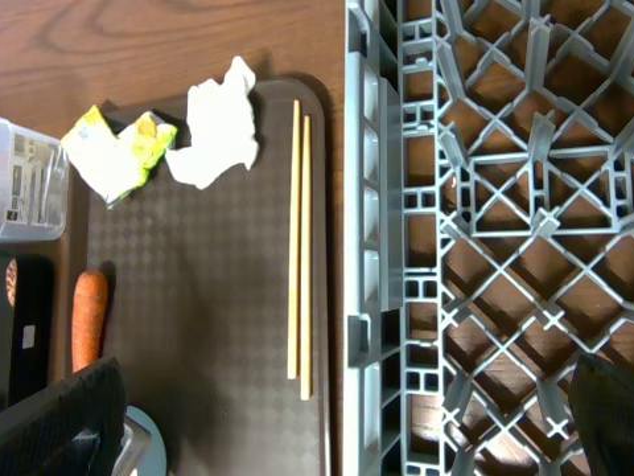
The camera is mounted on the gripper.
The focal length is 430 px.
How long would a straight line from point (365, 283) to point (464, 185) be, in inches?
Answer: The distance is about 4.4in.
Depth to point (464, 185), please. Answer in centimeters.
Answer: About 30.4cm.
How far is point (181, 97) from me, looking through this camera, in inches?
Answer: Roughly 17.2in from the viewpoint.
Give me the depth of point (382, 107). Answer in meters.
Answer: I'd estimate 0.294m.
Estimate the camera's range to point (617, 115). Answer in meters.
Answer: 0.271m or so.
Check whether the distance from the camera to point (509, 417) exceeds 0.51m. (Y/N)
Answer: N.
